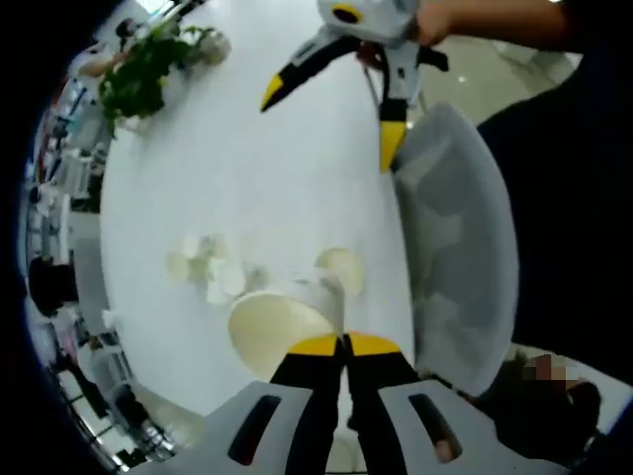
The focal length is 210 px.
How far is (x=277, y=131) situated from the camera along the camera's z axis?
39.5 cm

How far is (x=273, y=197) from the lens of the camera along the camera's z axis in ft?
1.30

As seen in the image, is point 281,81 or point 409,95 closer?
point 409,95

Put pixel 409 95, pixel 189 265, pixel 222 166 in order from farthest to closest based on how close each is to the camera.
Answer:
pixel 222 166 > pixel 189 265 > pixel 409 95

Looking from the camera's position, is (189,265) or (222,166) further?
(222,166)

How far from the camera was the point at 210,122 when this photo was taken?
1.372 feet

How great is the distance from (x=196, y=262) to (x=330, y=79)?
493 millimetres

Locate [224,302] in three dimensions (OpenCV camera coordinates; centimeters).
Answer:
(-21.0, 11.3, 34.6)

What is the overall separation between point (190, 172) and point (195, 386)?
2.119ft

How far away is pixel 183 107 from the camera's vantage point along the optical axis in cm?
43.5

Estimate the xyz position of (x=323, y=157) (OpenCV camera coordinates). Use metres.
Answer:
(-0.023, -0.162, 0.384)

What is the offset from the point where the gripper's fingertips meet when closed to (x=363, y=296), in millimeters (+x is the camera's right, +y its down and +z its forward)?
(53, 49, 255)

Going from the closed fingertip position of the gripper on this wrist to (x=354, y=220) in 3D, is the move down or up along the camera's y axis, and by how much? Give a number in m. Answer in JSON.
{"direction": "up", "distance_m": 0.090}

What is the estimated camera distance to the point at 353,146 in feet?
1.24

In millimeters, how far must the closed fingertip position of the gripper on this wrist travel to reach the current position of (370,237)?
267

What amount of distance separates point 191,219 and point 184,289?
0.18 m

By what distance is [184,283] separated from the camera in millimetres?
430

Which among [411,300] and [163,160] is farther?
[163,160]

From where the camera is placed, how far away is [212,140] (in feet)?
1.37

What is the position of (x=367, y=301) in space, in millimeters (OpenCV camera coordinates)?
(58, 109, 379)

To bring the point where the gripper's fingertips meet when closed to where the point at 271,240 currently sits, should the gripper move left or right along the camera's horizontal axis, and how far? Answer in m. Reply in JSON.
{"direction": "left", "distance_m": 0.122}

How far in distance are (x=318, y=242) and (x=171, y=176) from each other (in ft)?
1.53

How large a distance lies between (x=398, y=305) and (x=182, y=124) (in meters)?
0.75

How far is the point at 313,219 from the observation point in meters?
0.39

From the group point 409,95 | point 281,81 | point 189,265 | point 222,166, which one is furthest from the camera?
point 222,166

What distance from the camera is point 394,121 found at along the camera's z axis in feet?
0.52

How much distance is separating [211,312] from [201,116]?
526mm
